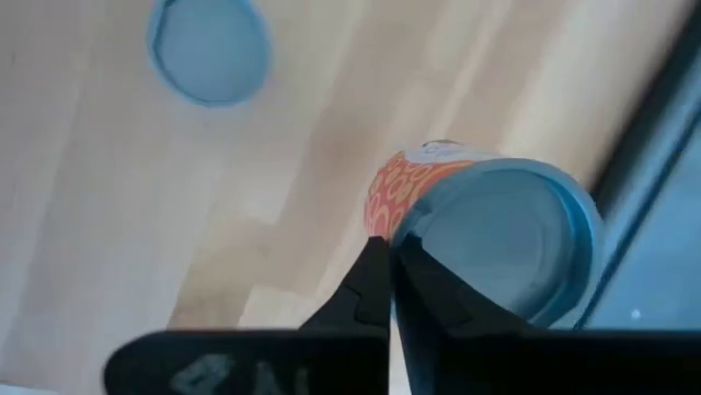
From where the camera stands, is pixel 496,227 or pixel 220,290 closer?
Pixel 496,227.
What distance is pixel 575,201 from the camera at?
111 mm.
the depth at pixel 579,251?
118 mm.
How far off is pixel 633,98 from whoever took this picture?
305 mm.
